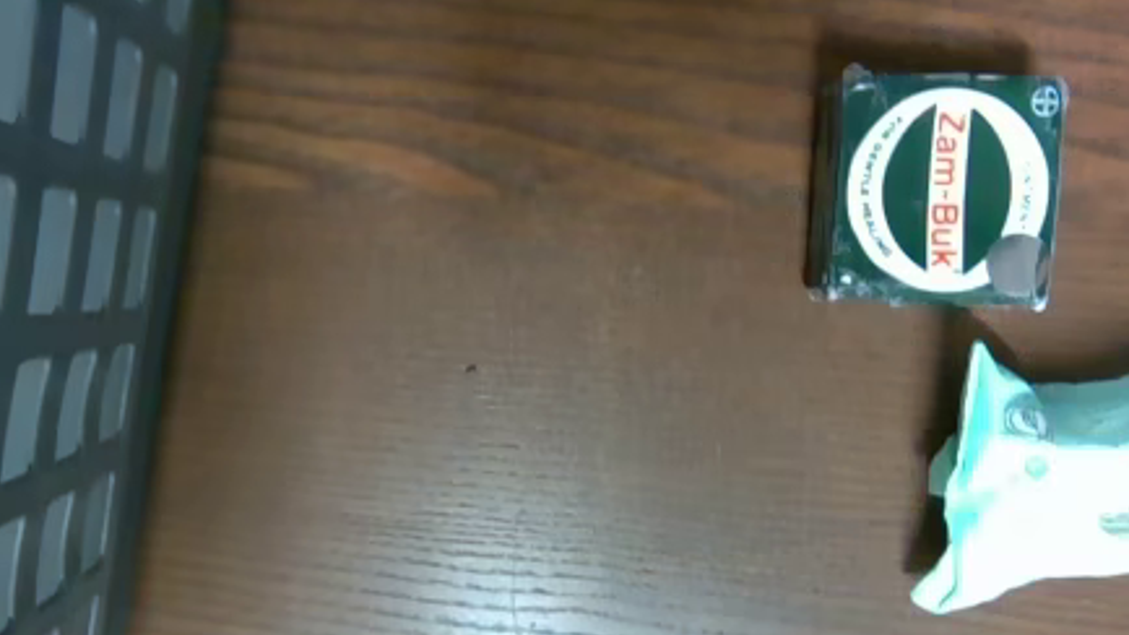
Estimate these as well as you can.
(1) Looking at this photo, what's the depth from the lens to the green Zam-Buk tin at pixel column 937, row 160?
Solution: approximately 23.2 cm
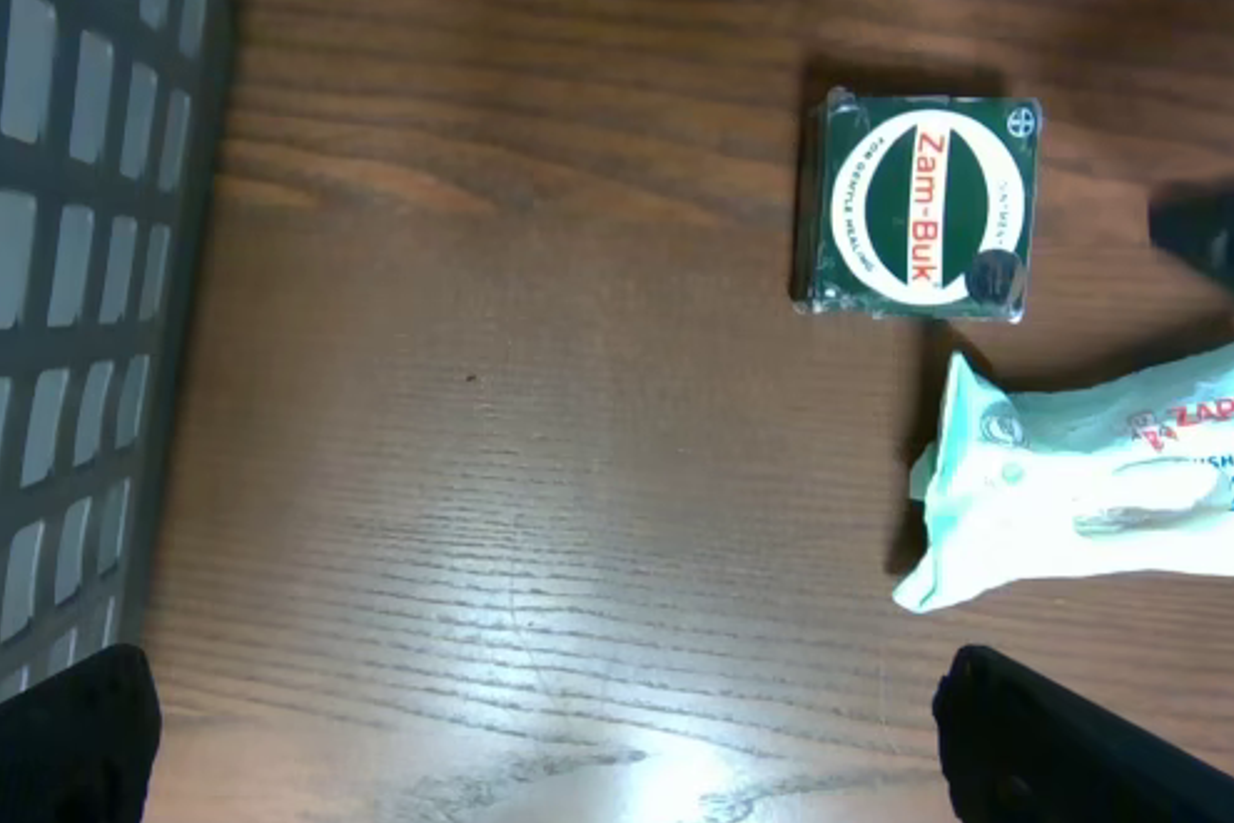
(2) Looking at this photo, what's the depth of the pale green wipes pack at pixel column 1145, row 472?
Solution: approximately 22.5 cm
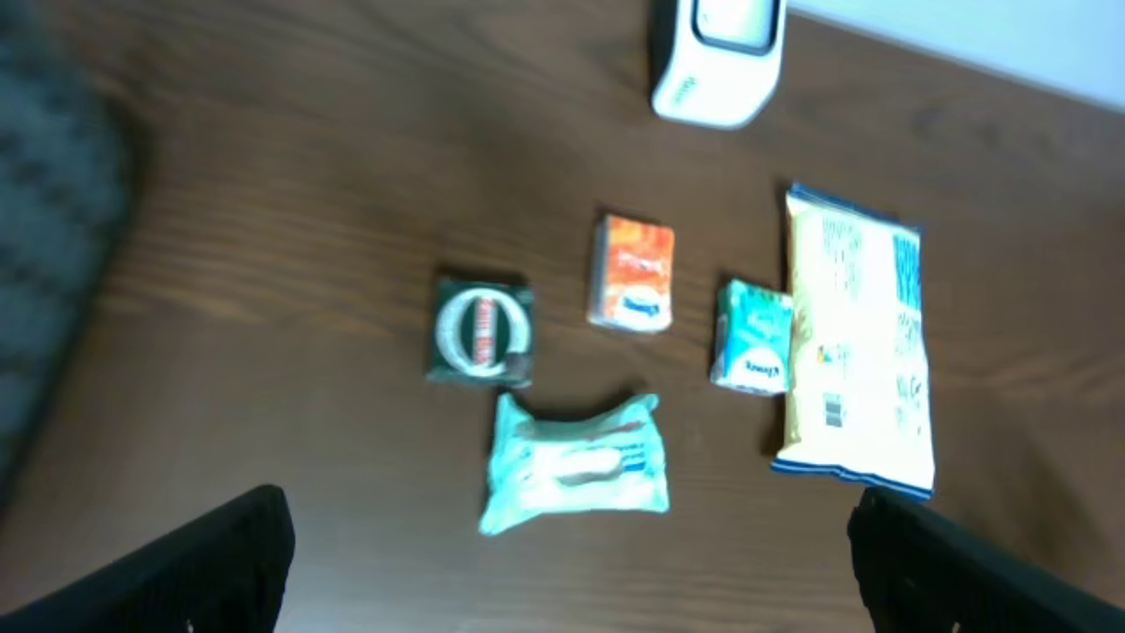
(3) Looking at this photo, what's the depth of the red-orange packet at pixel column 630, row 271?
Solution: approximately 38.5 cm
